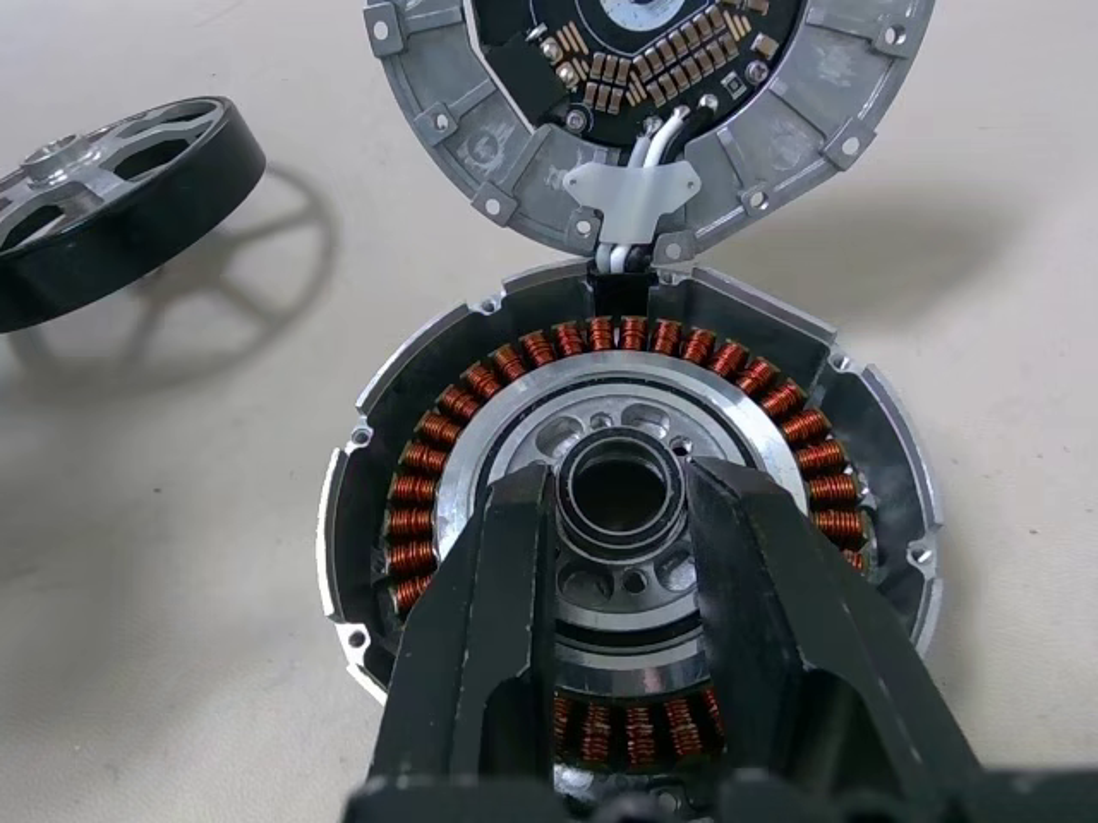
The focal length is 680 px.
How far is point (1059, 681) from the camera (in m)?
0.111
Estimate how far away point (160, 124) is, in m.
0.172
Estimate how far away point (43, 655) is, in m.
0.134
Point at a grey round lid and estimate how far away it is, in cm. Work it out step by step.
Location: (524, 95)
Opposite edges: (416, 132), (874, 132)
Size in the image = 874 - 416 = 458 px
Real size ~ 7.8 cm
Distance from the camera = focal length * real size / size in the image = 680 * 7.8 / 458 = 11.6 cm
